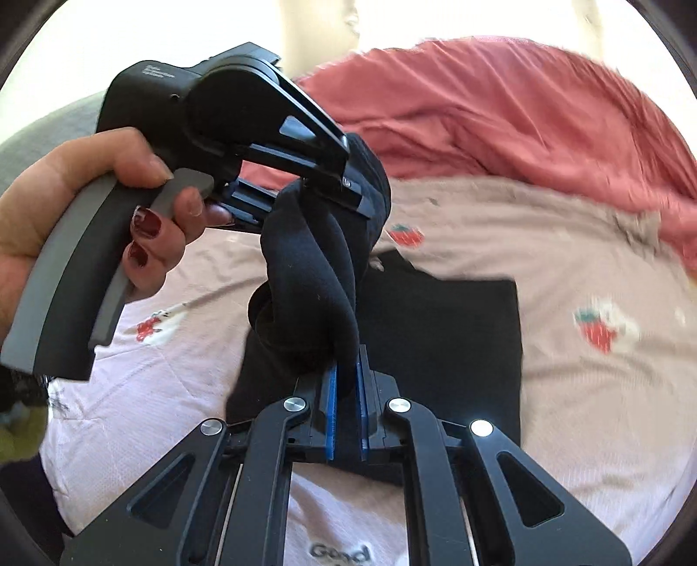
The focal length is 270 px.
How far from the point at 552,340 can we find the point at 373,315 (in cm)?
18.8

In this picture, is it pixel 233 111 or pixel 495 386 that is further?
pixel 495 386

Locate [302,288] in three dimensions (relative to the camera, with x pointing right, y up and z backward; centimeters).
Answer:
(-1.7, -0.1, -10.6)

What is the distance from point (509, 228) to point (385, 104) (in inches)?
14.10

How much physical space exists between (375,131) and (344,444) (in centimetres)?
53.8

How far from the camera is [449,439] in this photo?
6.8cm

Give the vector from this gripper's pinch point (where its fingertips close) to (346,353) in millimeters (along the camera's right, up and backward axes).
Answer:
(-1, 9, 22)

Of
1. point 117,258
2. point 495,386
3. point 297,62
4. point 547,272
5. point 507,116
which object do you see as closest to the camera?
point 117,258

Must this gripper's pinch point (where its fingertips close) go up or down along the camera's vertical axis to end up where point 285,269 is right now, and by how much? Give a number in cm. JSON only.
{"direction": "up", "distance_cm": 4.4}

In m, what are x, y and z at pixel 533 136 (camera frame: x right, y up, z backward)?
(0.396, 0.318, -0.394)

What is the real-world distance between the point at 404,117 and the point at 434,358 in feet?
1.615

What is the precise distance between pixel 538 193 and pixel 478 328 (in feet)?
1.098

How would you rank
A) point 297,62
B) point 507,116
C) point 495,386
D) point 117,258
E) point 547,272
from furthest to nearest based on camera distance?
point 297,62
point 507,116
point 547,272
point 495,386
point 117,258

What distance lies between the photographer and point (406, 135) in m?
0.467

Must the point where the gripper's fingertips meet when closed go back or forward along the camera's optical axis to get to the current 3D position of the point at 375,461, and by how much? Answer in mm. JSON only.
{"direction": "back", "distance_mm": 63}

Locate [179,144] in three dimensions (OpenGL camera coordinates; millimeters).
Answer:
(-71, 60, -85)

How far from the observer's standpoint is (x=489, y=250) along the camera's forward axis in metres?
0.322

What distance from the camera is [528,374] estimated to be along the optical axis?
186mm

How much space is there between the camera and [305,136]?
111 millimetres

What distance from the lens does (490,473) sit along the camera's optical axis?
0.155 ft

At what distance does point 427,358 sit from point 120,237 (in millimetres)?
218

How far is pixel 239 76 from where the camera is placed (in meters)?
0.071

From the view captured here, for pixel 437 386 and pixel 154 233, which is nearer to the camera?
pixel 154 233

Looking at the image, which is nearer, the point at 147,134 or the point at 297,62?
the point at 147,134

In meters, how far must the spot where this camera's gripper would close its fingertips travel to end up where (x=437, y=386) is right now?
0.100

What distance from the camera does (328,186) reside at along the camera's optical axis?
13.1 cm

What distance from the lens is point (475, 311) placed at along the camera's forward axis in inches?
9.21
